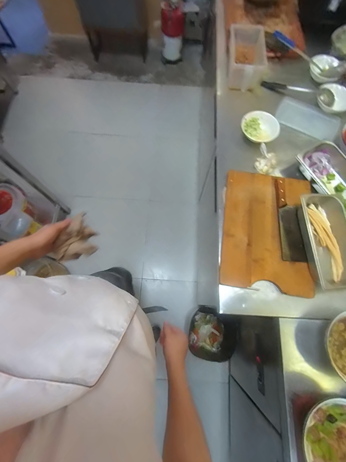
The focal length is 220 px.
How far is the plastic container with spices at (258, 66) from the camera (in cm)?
101.4
